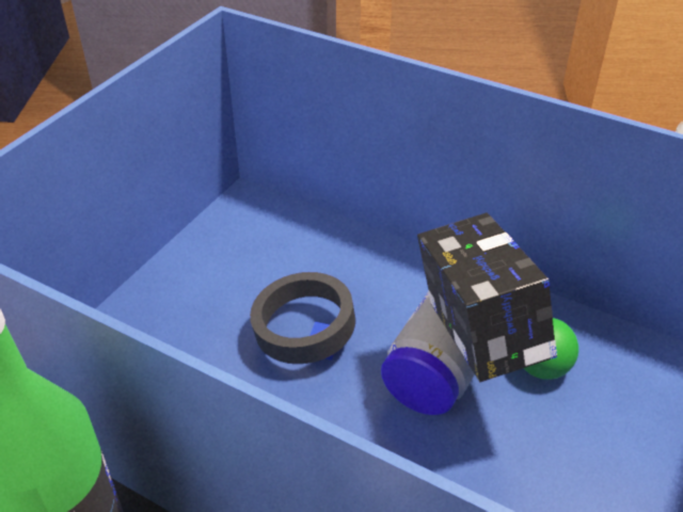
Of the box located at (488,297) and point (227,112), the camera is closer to the box located at (488,297).
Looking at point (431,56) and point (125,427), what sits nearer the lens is point (125,427).
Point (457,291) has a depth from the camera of 595 millimeters.
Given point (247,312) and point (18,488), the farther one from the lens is point (247,312).
